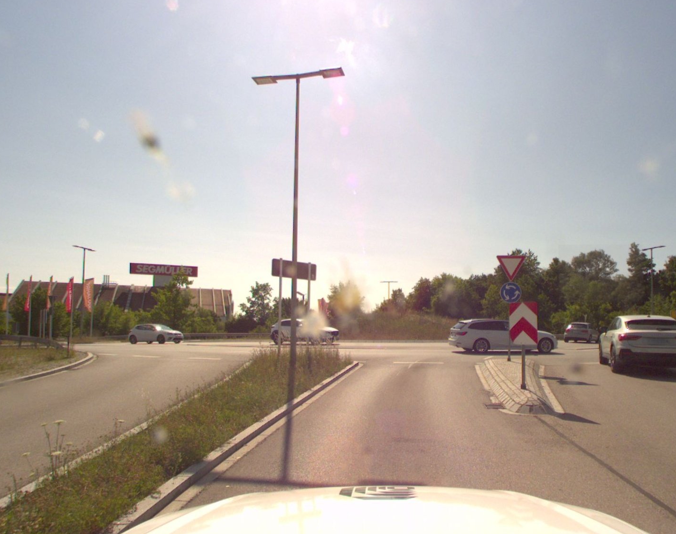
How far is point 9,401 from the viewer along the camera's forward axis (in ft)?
28.1

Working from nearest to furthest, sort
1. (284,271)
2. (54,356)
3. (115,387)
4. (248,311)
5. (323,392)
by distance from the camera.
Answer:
(323,392)
(115,387)
(284,271)
(54,356)
(248,311)

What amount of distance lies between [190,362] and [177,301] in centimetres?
4816

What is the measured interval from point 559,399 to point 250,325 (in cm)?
6635

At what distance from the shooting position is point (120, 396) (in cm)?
885

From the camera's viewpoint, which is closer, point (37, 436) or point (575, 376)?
point (37, 436)

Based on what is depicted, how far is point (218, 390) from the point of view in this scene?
7713 millimetres

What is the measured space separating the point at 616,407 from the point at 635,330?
5.19m

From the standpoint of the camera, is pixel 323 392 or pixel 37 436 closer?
pixel 37 436

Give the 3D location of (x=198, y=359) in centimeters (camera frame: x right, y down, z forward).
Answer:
(-491, 328, 1654)

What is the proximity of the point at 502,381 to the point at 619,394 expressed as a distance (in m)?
2.13

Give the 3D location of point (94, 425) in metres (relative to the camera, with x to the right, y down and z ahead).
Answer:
(-3.39, 2.21, 6.54)

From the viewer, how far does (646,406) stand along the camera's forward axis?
6.99m

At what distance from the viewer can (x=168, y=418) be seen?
5421mm

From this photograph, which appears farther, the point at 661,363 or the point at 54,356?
the point at 54,356

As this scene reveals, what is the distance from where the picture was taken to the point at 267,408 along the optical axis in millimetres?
6846

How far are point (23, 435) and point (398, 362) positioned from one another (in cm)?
1034

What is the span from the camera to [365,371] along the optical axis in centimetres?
1217

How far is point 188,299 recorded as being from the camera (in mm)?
60878

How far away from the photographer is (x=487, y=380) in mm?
10065

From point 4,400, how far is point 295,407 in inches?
218

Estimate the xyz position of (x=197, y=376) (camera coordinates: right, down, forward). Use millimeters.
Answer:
(-3508, 2734, 11651)

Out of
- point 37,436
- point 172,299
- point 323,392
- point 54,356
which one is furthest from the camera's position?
point 172,299
